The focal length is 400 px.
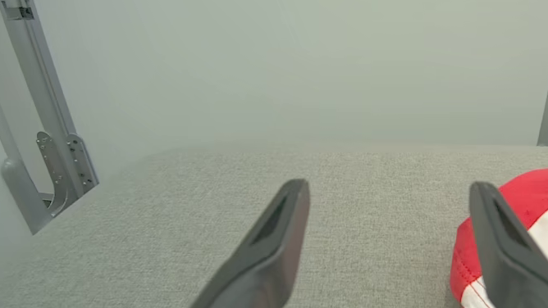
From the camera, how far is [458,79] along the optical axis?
2.281 feet

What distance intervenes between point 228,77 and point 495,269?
78.6cm

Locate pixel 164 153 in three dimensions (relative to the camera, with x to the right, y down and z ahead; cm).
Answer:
(-13.3, 0.0, 54.8)

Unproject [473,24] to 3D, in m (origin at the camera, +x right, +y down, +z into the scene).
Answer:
(0.345, -0.230, 0.649)

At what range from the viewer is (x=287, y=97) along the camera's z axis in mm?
813

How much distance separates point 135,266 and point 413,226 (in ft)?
0.717

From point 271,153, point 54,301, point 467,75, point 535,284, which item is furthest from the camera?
point 467,75

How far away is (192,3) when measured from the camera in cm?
78.7

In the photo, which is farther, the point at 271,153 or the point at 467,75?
the point at 467,75

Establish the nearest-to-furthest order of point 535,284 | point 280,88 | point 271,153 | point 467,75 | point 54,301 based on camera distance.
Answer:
point 535,284, point 54,301, point 271,153, point 467,75, point 280,88

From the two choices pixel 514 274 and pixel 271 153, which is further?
pixel 271 153

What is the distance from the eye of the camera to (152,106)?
90.9 centimetres

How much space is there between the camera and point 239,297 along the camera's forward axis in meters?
0.075

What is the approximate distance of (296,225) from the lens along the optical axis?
0.309 feet

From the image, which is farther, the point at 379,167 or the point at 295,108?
the point at 295,108

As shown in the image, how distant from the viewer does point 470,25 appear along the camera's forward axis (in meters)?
0.651

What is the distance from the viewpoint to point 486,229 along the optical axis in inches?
3.24

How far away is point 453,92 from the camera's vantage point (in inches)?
27.89

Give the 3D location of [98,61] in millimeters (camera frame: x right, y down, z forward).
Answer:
(-341, -183, 900)

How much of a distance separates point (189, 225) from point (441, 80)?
0.547 metres

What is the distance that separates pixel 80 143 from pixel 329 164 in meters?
0.733

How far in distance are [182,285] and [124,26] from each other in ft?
2.212

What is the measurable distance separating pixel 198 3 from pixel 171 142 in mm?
303
